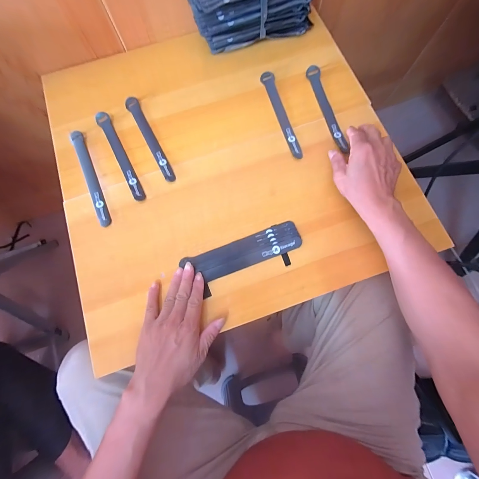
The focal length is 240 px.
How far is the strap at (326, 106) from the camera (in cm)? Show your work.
Edges: (310, 65), (343, 153)
True size ≈ 17.8 cm
Size in the image = √((343 − 310)² + (153 − 65)²) = 94 px
Depth = focal length × true size ÷ size in the image = 240 × 17.8 ÷ 94 = 45.4 cm
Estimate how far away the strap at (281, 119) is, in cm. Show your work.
Edges: (265, 72), (297, 159)
True size ≈ 17.5 cm
Size in the image = √((297 − 265)² + (159 − 72)²) = 93 px
Depth = focal length × true size ÷ size in the image = 240 × 17.5 ÷ 93 = 45.2 cm
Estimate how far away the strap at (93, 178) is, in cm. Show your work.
Edges: (75, 130), (107, 226)
True size ≈ 18.0 cm
Size in the image = √((107 − 75)² + (226 − 130)²) = 101 px
Depth = focal length × true size ÷ size in the image = 240 × 18.0 ÷ 101 = 42.8 cm
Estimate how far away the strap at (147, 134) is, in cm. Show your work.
Edges: (128, 97), (171, 181)
True size ≈ 17.4 cm
Size in the image = √((171 − 128)² + (181 − 97)²) = 94 px
Depth = focal length × true size ÷ size in the image = 240 × 17.4 ÷ 94 = 44.4 cm
